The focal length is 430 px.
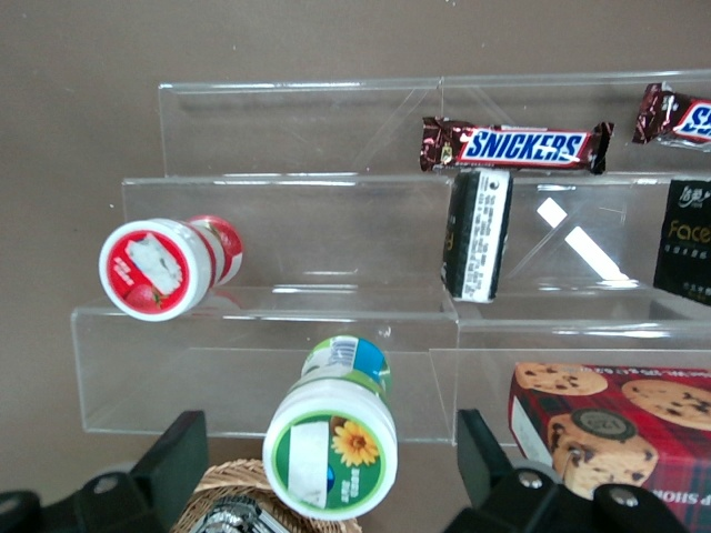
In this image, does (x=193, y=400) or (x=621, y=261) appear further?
(x=621, y=261)

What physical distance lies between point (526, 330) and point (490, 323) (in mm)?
20

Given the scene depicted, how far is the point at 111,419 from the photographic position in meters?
0.265

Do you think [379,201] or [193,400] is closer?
[193,400]

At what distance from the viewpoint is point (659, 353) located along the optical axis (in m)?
0.239

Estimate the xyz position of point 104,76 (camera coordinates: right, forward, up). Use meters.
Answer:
(-0.228, 0.377, 0.170)

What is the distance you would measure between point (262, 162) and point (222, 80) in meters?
0.078

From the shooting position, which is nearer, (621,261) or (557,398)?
(557,398)

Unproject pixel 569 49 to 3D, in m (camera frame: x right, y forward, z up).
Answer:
(0.175, 0.355, 0.183)

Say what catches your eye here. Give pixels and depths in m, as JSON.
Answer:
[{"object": "lid", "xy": [329, 475], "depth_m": 0.170}]

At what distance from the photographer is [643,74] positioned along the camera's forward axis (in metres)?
0.355

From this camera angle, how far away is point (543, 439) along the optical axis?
0.624 feet

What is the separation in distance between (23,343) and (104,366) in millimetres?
243

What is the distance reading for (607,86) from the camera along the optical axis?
35.8 cm

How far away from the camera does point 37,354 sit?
42.4cm

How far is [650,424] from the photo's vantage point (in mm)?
181

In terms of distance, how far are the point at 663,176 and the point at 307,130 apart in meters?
0.310

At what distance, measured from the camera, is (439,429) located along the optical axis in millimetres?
258
